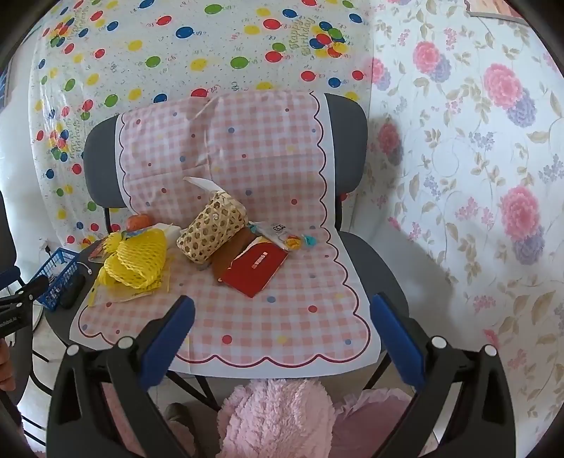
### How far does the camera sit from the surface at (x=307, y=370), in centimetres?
27.4 centimetres

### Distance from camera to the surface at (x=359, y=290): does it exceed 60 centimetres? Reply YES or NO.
NO

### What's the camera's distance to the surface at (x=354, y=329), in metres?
0.311 metres

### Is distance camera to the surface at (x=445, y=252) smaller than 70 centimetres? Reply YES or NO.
YES

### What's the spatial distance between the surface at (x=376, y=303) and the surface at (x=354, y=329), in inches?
9.6 inches

